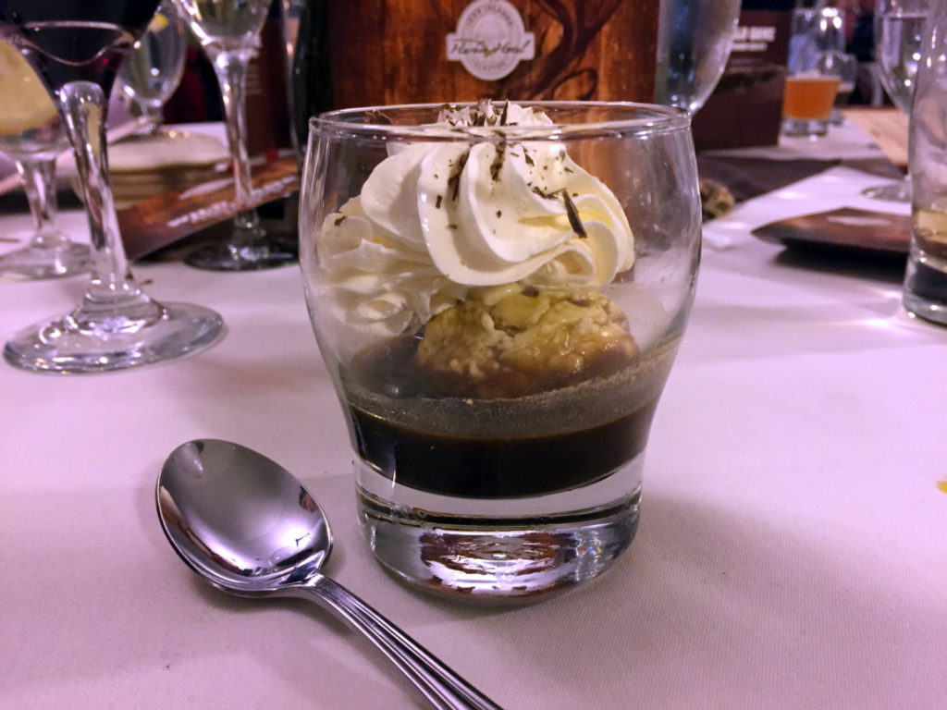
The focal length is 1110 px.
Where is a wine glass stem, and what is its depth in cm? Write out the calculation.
Location: (95, 191)
Opposite edges: (79, 81), (115, 301)
Size in the image = √((115 − 79)² + (301 − 81)²) = 223 px
Physical size ≈ 6.7 cm
Distance = focal length × physical size ÷ size in the image = 1110 × 6.7 ÷ 223 = 33.3 cm
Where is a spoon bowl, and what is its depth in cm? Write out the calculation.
Location: (240, 517)
Opposite edges: (163, 468), (320, 568)
Size in the image = √((320 − 163)² + (568 − 468)²) = 186 px
Physical size ≈ 3.7 cm
Distance = focal length × physical size ÷ size in the image = 1110 × 3.7 ÷ 186 = 22.1 cm
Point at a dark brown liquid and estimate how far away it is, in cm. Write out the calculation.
Location: (497, 429)
Opposite edges: (351, 426), (646, 432)
Size in the image = √((646 − 351)² + (432 − 426)²) = 295 px
Physical size ≈ 5.6 cm
Distance = focal length × physical size ÷ size in the image = 1110 × 5.6 ÷ 295 = 21.1 cm
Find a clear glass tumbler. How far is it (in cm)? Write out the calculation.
Location: (501, 325)
Opposite edges: (494, 598), (501, 103)
Size in the image = √((501 − 494)² + (598 − 103)²) = 495 px
Physical size ≈ 9.4 cm
Distance = focal length × physical size ÷ size in the image = 1110 × 9.4 ÷ 495 = 21.1 cm
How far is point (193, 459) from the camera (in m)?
0.24
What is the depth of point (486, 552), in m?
0.21
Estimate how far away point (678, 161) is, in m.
0.21
